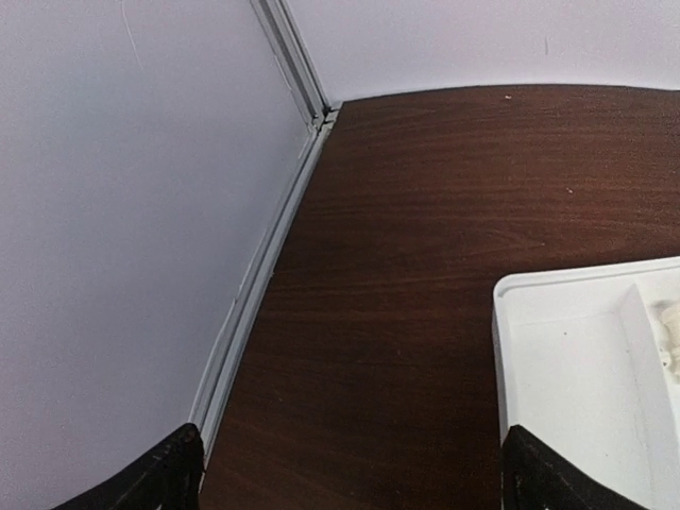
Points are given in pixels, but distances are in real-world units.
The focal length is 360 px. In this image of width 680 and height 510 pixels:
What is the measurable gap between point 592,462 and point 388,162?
285mm

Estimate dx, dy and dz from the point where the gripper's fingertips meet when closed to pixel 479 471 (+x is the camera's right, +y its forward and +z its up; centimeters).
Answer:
(6.5, 6.0, -5.1)

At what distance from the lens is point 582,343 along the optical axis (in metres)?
0.171

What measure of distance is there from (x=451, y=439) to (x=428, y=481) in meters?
0.026

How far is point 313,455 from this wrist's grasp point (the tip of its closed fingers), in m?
0.108

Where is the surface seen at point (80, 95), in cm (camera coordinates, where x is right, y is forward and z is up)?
(-17.7, 17.1, 11.2)

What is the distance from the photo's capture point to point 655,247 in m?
0.187

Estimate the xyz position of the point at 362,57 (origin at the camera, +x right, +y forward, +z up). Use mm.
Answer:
(18, 408, 268)

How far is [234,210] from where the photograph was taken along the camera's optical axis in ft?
1.081

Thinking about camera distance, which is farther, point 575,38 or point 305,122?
point 305,122

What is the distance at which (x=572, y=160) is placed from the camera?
25.6cm

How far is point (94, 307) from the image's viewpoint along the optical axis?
0.185 meters

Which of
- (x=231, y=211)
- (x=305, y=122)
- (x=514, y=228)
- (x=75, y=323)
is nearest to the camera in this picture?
(x=75, y=323)

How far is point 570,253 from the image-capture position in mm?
209

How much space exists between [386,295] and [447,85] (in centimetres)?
31.9

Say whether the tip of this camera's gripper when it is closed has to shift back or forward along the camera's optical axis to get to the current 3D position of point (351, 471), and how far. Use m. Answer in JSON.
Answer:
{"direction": "forward", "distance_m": 0.080}

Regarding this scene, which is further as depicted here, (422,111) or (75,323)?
(422,111)

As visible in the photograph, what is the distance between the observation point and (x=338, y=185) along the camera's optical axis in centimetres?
32.1

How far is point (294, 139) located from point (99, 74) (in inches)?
11.14

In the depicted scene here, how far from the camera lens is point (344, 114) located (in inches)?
15.87

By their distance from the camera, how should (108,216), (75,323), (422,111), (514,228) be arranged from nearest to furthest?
(75,323) < (108,216) < (514,228) < (422,111)

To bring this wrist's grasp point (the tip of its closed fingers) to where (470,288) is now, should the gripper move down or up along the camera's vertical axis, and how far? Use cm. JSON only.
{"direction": "up", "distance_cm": 3.8}

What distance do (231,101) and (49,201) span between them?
0.219 m

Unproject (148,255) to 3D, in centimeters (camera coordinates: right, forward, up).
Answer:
(-14.6, 23.3, 0.7)

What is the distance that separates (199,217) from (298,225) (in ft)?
0.283

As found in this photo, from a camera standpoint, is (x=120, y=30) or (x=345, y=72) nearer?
(x=120, y=30)

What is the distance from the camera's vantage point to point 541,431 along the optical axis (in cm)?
15.2
